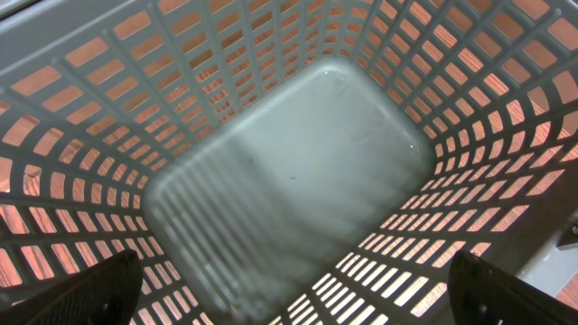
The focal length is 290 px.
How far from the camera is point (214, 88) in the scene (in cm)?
32.4

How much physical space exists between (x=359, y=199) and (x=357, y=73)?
0.18 m

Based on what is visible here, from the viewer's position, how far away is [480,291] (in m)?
0.08

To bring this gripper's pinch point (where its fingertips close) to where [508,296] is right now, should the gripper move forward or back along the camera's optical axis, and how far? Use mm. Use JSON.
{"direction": "back", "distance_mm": 29}

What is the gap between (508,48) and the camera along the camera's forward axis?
250 millimetres

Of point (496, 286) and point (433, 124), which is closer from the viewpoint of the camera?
point (496, 286)

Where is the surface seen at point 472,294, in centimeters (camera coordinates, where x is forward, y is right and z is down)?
(8.0, 5.0, 3.6)

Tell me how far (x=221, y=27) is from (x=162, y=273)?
0.845 feet

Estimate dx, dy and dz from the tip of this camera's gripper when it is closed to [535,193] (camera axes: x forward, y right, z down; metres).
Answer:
(0.087, 0.155, -0.015)

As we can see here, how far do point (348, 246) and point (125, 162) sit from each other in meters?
0.28

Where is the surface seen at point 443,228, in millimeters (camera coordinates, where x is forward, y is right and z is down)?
(236, 124, 53)

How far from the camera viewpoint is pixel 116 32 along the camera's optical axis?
0.20m

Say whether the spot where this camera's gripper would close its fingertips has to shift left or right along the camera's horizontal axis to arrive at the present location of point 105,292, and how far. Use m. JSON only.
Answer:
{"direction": "left", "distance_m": 0.046}

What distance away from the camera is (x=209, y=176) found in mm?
390

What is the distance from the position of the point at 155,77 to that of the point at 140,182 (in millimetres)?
157

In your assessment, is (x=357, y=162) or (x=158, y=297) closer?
(x=158, y=297)

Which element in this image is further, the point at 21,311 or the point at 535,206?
the point at 535,206

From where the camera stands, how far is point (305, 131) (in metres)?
0.41

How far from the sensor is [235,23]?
10.63 inches

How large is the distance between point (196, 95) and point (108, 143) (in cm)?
9.8

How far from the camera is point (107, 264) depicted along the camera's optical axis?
0.08m

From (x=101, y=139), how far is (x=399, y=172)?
13.79 inches

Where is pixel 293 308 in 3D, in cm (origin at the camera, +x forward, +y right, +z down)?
(33.0, 0.4, 16.4)

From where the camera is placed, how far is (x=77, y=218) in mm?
260

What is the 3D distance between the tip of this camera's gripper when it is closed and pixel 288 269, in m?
0.28

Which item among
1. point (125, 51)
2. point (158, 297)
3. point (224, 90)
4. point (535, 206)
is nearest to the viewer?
point (535, 206)

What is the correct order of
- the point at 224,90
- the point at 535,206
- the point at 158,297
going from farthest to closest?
the point at 224,90 > the point at 158,297 > the point at 535,206
